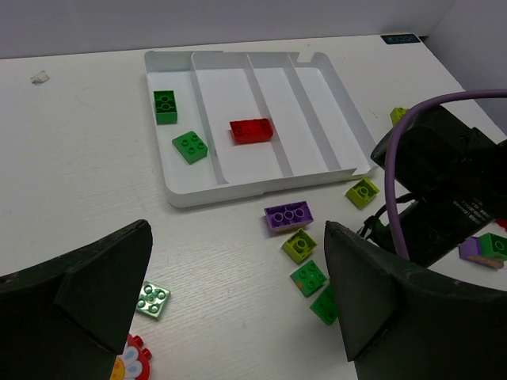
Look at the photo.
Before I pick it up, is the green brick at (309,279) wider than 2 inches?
nope
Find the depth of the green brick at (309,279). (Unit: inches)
roughly 15.3 inches
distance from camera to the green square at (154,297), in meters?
roughly 0.350 meters
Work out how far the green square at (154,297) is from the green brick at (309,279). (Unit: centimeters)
roughly 18.8 centimeters
